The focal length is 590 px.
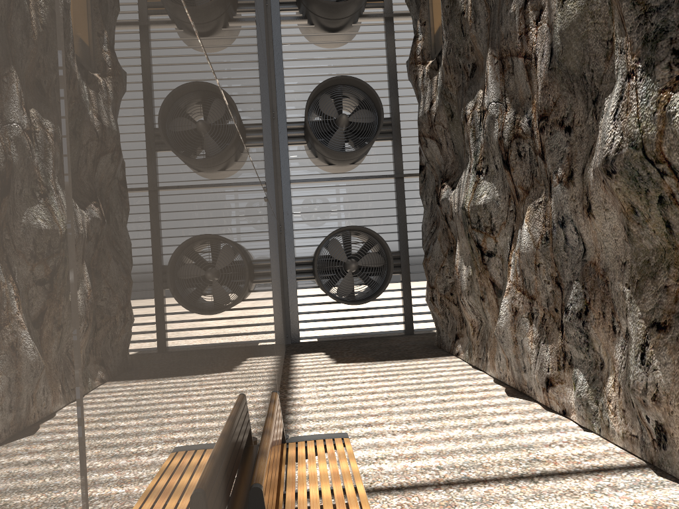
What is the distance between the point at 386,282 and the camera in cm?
1186

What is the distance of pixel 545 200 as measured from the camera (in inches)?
239

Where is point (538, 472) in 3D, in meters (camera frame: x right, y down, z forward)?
(1.48, 1.62, 4.38)

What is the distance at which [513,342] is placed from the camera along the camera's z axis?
6.75 metres

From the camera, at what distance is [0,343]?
637mm

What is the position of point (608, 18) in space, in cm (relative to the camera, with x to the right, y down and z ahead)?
(214, -188, 468)

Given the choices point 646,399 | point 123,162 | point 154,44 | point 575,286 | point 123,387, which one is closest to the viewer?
point 123,387

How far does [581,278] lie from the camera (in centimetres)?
537

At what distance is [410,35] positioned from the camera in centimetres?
1353

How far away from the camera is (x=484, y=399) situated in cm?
671

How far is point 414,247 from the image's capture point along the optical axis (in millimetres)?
13258

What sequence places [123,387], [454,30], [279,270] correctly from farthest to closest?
[279,270] → [454,30] → [123,387]

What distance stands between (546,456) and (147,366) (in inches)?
168

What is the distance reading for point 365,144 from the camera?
13.0 m

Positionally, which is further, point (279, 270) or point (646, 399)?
point (279, 270)

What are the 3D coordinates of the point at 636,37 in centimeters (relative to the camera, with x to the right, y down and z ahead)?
(206, -150, 407)

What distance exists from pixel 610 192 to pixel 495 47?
3.20m

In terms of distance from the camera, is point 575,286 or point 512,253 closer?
point 575,286

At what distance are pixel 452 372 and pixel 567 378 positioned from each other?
285 cm

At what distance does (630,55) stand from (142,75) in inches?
153

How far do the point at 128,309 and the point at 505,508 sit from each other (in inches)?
134

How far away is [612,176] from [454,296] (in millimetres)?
5825

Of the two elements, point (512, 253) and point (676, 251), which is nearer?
point (676, 251)
